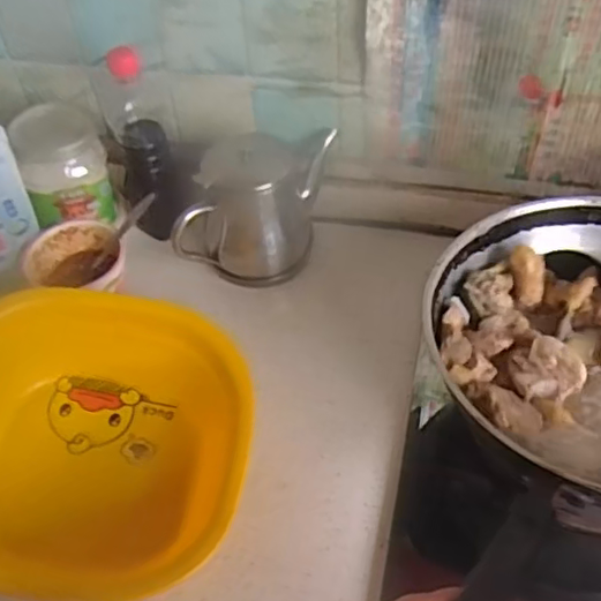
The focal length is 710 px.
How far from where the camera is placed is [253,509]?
64.5 centimetres

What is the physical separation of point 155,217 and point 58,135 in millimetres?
141

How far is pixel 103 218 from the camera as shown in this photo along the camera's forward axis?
2.848 feet

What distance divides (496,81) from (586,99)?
91mm

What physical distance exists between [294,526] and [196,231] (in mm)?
362

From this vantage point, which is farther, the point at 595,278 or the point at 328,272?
the point at 328,272

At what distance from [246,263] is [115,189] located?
210 millimetres

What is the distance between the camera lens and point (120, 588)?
531 mm

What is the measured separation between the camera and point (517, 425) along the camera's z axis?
0.538 metres

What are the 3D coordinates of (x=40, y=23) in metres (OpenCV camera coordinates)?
(-0.298, -0.316, 0.836)

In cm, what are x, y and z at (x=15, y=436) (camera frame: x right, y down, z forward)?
(-26.9, 12.9, 66.1)

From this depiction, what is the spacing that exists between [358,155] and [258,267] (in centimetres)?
17.1

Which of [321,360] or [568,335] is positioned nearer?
[568,335]

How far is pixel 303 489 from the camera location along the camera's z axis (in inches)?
25.66

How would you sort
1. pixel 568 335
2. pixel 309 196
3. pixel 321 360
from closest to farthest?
pixel 568 335 < pixel 321 360 < pixel 309 196

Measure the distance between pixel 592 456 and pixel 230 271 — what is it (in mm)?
450

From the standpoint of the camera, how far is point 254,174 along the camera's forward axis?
753 millimetres

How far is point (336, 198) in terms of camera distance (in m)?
0.852

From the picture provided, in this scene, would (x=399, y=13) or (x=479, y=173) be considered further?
(x=479, y=173)

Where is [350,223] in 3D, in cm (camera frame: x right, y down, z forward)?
(5.9, -9.1, 86.0)

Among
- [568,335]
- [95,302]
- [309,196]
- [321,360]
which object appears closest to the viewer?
[568,335]

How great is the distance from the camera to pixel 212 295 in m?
0.828

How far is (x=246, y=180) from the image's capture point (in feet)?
2.444
